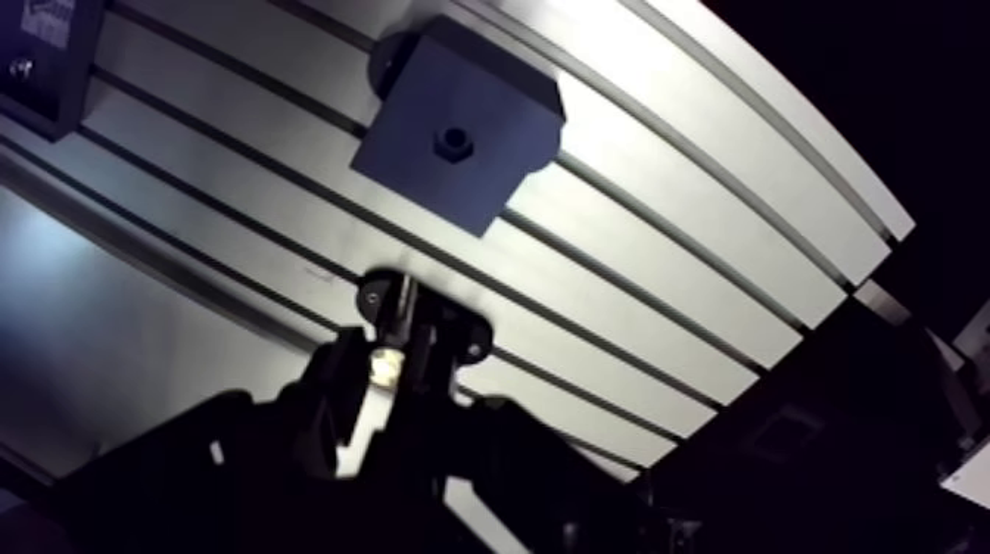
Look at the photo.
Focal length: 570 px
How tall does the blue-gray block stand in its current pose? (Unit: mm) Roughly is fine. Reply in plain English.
It stands 71 millimeters high.
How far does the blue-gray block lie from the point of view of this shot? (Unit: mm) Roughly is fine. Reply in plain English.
It's about 243 millimeters away.
